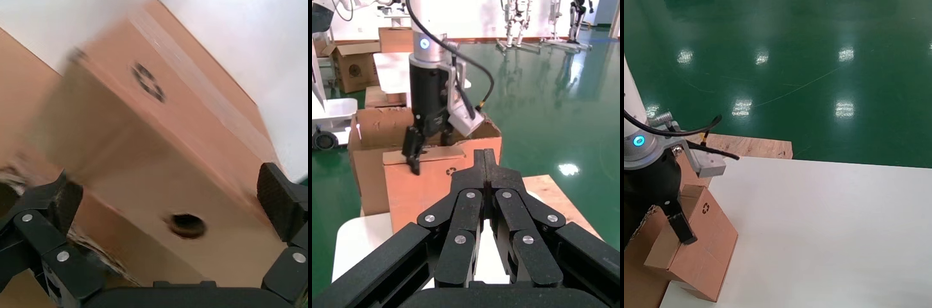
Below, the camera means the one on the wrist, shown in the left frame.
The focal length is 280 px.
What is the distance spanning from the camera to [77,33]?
12.68 inches

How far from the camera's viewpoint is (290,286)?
7.3 centimetres

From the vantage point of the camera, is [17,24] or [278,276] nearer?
[278,276]

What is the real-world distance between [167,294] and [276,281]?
0.030 meters

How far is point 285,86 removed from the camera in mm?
360

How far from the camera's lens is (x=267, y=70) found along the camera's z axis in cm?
34.7

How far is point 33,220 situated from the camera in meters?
0.104

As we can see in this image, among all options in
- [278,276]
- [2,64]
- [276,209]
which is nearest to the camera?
[278,276]

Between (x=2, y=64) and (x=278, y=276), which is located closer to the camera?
(x=278, y=276)

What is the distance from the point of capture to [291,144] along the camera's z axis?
411 millimetres

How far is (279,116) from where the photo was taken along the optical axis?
0.385 m

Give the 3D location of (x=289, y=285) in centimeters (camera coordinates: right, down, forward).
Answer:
(3.6, 3.5, 7.3)

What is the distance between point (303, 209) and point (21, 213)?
0.374 ft

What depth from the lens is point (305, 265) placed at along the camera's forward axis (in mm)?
80

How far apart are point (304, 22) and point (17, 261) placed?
0.360 m

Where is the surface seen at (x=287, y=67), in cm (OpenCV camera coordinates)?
(16.6, -10.8, 34.5)

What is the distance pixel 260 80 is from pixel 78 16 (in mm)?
232

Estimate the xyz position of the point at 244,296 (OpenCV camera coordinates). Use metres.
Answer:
(0.023, 0.036, 0.070)

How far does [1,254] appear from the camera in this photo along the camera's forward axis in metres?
0.096

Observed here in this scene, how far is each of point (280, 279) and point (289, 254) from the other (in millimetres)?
12

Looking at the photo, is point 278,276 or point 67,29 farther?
point 67,29

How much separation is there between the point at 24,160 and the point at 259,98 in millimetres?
296

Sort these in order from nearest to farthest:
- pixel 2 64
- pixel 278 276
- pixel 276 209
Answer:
pixel 278 276 → pixel 276 209 → pixel 2 64
